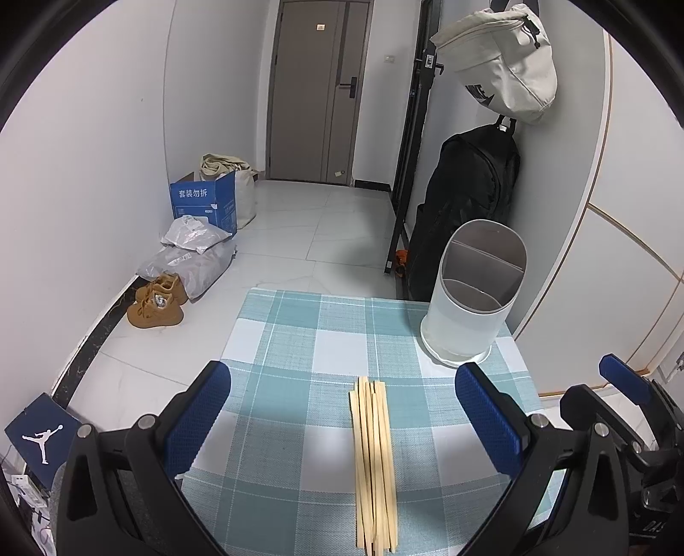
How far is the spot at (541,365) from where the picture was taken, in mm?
500 millimetres from the camera.
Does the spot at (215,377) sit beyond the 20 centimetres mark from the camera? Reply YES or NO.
NO.
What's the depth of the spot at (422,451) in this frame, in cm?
23.5 centimetres or so.
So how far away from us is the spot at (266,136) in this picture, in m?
Roughly 2.086 metres.
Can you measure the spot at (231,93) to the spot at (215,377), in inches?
Around 82.0 inches.
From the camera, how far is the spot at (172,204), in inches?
42.9 inches from the camera.
